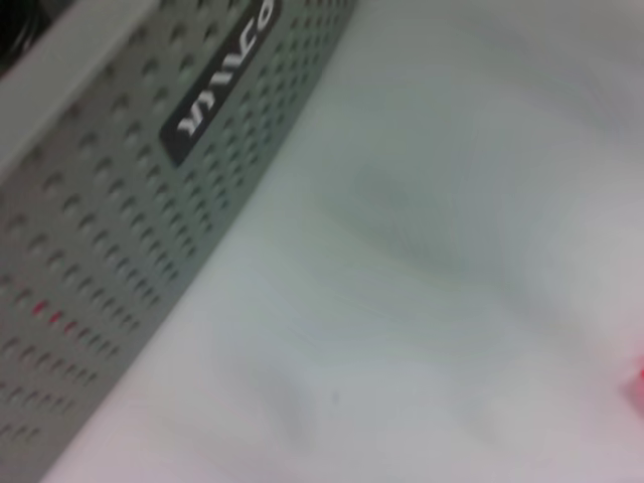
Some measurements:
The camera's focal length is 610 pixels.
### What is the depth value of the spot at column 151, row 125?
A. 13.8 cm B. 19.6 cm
A.

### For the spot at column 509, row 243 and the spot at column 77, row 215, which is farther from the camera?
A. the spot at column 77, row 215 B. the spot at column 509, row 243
B.

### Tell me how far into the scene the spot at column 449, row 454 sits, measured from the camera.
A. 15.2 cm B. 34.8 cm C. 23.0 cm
C.

